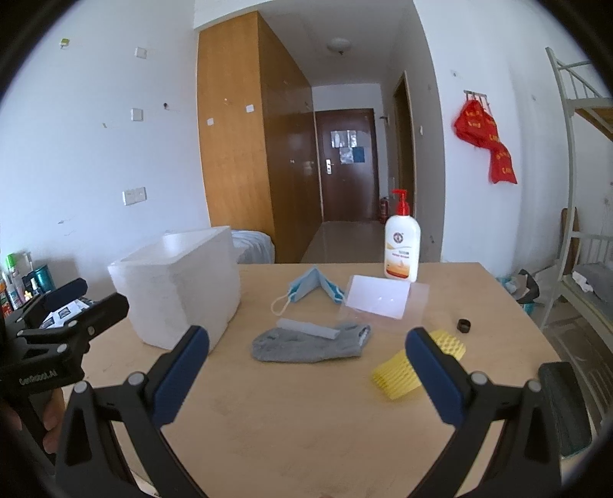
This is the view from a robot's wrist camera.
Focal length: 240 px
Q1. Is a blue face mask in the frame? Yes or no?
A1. yes

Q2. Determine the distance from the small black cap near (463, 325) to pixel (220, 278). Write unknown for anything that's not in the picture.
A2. roughly 41.1 centimeters

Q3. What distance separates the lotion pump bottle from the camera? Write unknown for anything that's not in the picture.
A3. roughly 44.8 centimeters

